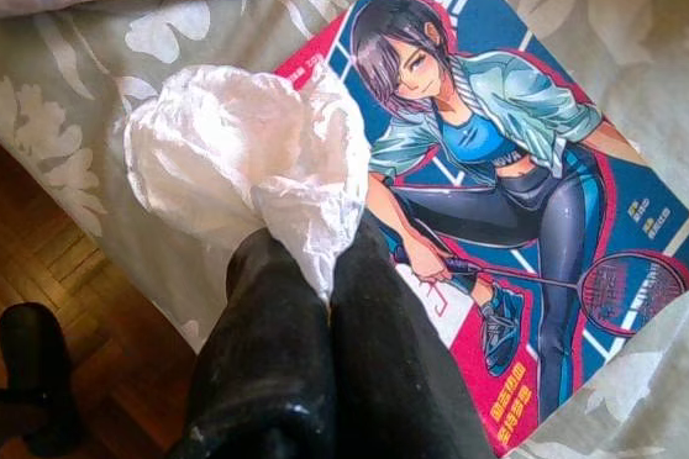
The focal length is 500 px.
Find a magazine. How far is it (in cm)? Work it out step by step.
Position in the image: (524, 230)
Edge pixels: (327, 26), (613, 353)
Size in pixels = sqrt((613 - 327)**2 + (353 - 26)**2) = 434 px
Actual size ~ 18.2 cm
Depth = focal length * actual size / size in pixels = 500 * 18.2 / 434 = 21.0 cm
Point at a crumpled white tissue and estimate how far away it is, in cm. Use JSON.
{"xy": [237, 147], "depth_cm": 9.2}
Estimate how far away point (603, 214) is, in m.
0.208
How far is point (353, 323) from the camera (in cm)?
6.1
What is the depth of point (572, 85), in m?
0.206
